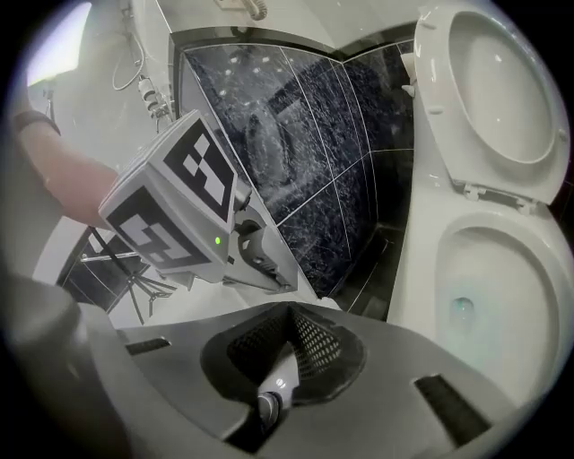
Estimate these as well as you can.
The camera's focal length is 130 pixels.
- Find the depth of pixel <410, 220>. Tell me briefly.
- 7.9 in.
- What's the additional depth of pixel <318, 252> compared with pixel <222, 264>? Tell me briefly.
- by 12.6 in
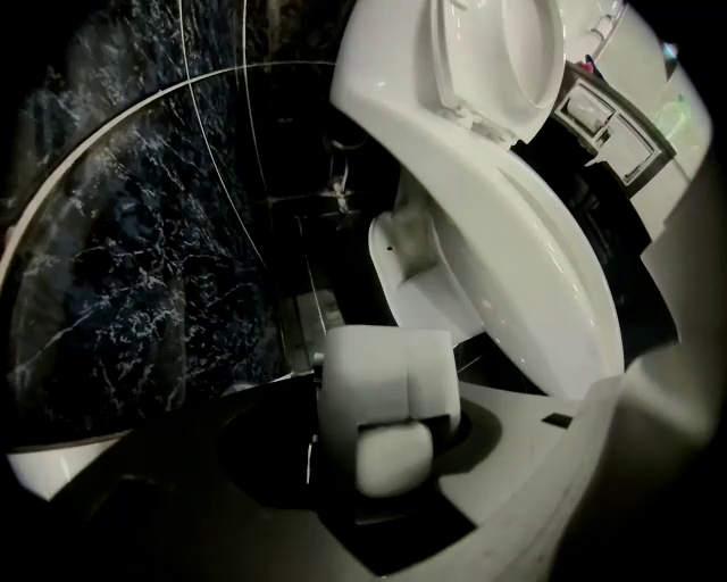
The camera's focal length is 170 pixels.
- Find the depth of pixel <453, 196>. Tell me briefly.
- 5.1 in.
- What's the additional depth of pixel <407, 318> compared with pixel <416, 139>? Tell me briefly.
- by 12.6 in
